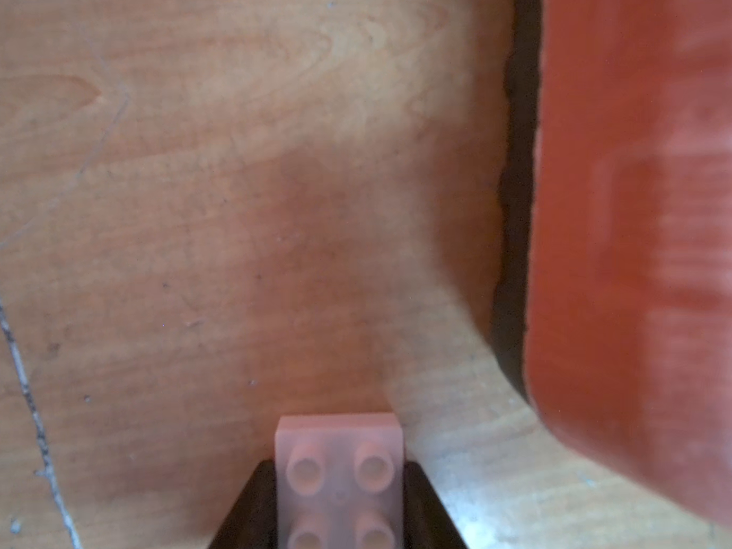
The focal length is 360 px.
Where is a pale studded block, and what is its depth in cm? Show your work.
Location: (337, 452)
Opposite edges: (277, 492), (401, 488)
Size in the image = sqrt((401 - 277)^2 + (492 - 488)^2) = 124 px
Real size: about 3.0 cm
Distance from the camera = focal length * real size / size in the image = 360 * 3.0 / 124 = 8.7 cm
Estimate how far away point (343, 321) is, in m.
0.093
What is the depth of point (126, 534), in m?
0.093
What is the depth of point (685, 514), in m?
0.097
